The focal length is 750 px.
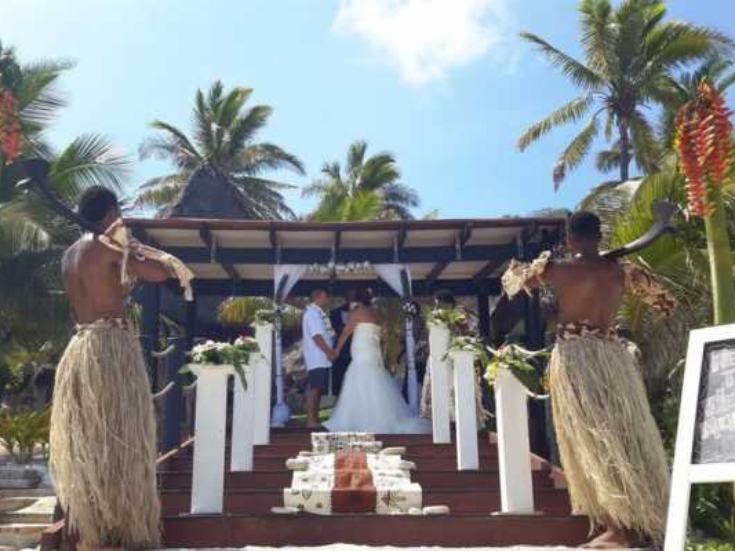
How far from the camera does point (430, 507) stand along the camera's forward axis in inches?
182

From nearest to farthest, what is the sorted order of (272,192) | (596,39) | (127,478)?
(127,478), (596,39), (272,192)

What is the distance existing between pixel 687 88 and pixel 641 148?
2.13 m

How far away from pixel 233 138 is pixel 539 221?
20674 millimetres

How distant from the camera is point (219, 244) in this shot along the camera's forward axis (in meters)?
8.18

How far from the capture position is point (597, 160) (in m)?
26.9

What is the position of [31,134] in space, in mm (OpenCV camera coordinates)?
(-5963, -2504, 13194)

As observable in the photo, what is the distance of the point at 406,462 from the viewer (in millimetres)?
5774

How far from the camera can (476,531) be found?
414 cm

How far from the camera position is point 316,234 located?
794cm

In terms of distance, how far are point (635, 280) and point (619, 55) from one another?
1517cm

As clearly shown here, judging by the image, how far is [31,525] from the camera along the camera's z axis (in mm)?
8325

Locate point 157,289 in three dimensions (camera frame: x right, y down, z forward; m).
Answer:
(-2.17, 0.15, 7.70)

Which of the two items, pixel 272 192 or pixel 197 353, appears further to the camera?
pixel 272 192

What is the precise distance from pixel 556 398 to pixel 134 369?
2.24 meters

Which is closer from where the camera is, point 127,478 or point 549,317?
point 127,478

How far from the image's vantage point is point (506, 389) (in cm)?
441

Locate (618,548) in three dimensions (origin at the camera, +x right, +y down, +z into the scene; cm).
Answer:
(124, 136, 369)

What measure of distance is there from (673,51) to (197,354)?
1635 centimetres

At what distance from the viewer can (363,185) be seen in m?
27.4

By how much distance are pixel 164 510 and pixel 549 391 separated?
286 centimetres

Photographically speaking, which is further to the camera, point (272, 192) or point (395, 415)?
point (272, 192)

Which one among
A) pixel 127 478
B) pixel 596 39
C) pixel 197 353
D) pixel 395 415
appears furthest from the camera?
pixel 596 39
